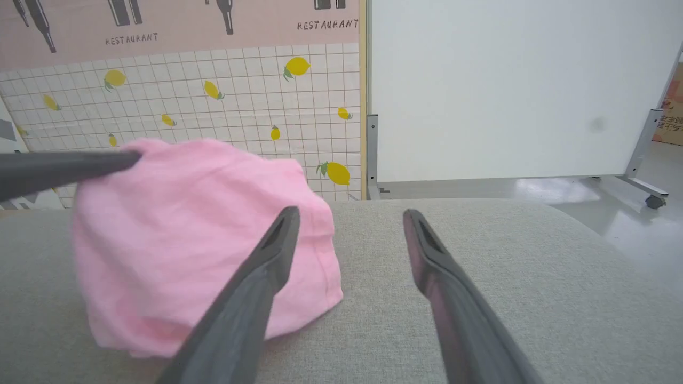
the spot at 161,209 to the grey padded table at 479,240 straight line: 34 cm
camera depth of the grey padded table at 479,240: 33 cm
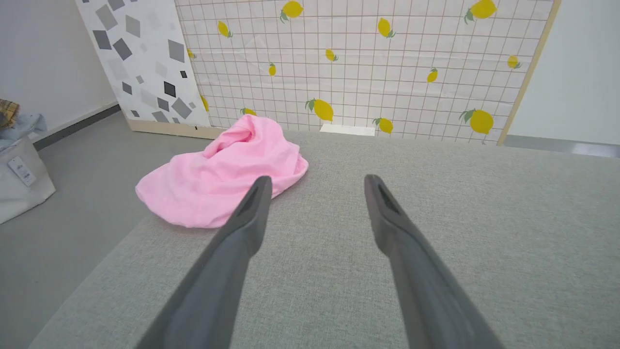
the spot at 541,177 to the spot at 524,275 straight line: 20 cm
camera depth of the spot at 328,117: 100 cm
